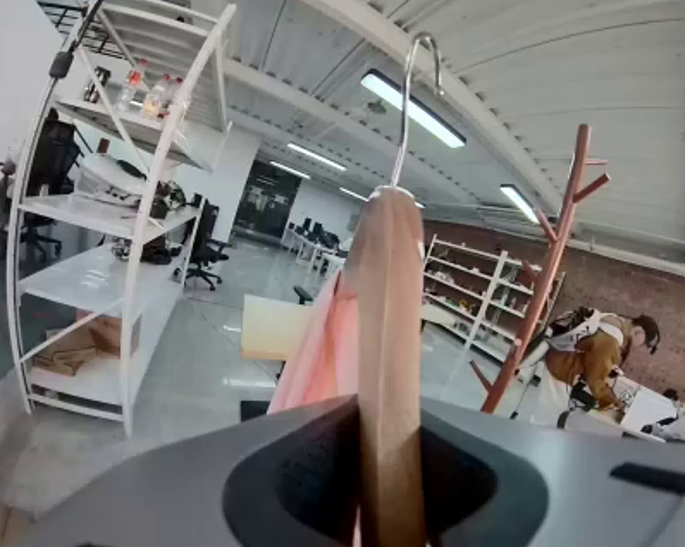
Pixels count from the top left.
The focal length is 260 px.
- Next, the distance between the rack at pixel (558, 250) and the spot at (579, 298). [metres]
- around 4.51 meters
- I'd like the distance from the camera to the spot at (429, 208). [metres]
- around 5.78 meters
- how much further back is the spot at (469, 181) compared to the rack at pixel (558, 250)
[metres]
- around 3.64 meters
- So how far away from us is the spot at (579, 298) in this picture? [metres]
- around 3.33 meters
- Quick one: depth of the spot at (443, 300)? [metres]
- around 5.31 meters
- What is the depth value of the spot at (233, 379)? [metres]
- around 1.89 meters
